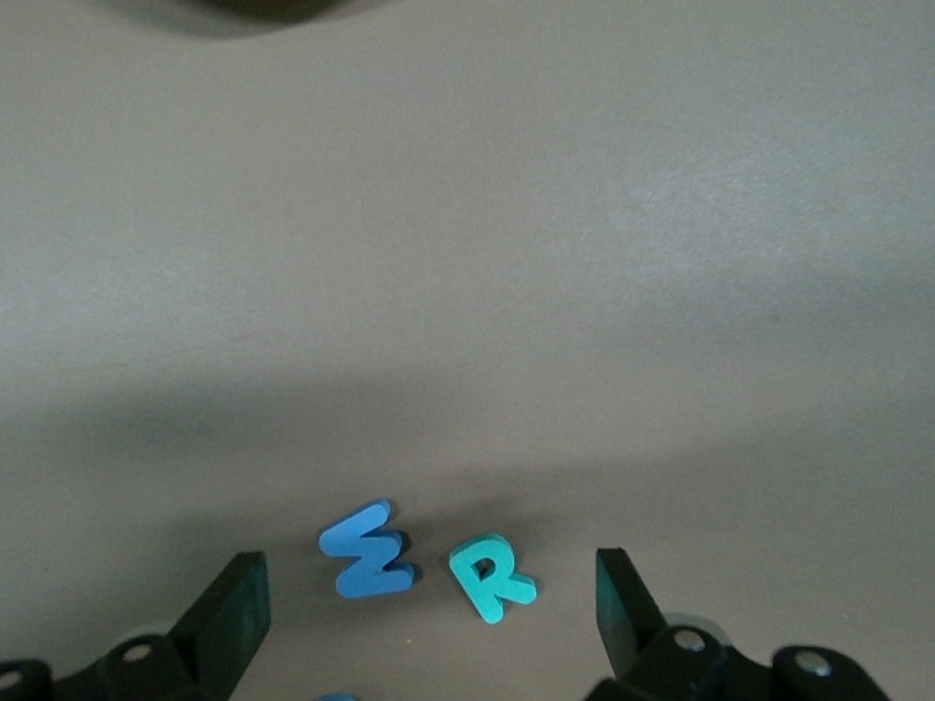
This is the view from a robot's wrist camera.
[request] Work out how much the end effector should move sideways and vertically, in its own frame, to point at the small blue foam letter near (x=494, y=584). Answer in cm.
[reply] 2.1 cm right, 4.5 cm down
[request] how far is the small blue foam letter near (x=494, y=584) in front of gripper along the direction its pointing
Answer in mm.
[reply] 67 mm
